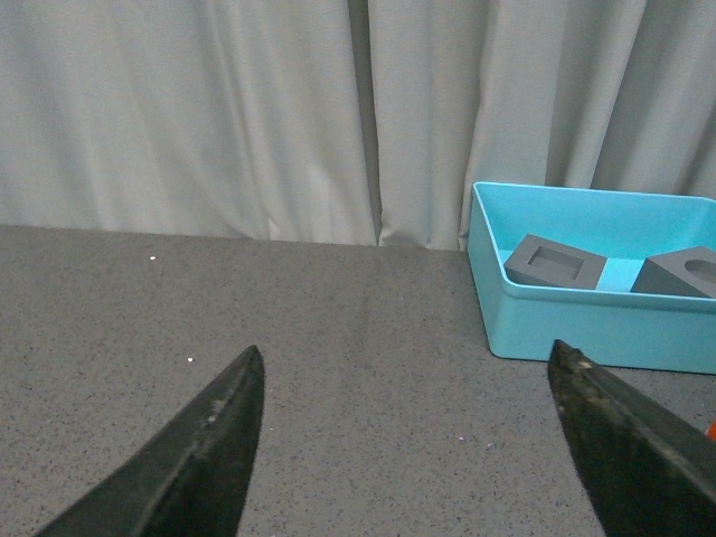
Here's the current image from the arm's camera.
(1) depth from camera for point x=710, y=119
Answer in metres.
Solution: approximately 0.580 m
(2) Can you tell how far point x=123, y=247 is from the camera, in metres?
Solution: approximately 0.640 m
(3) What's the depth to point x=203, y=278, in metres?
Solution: approximately 0.585 m
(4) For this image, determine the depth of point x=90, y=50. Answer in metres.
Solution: approximately 0.544 m
